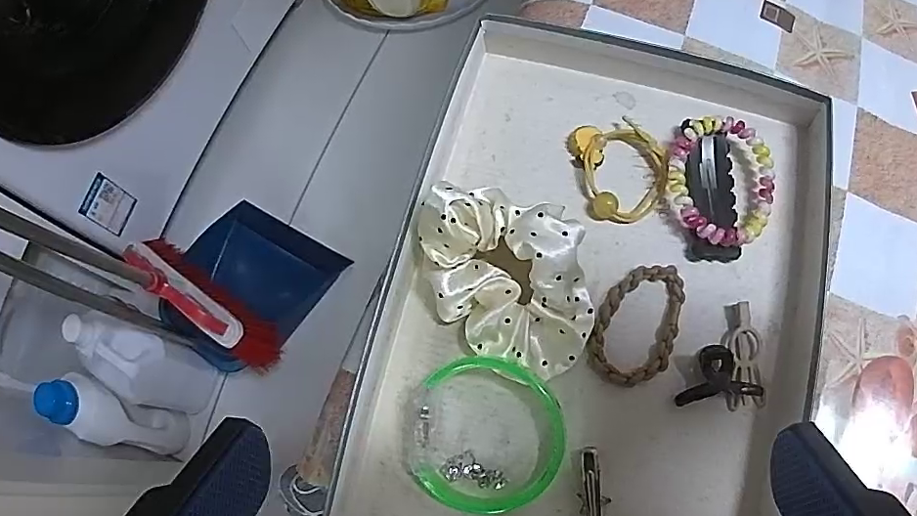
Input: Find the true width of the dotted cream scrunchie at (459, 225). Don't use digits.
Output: eight centimetres
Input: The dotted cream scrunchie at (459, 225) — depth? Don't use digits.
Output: twenty-eight centimetres
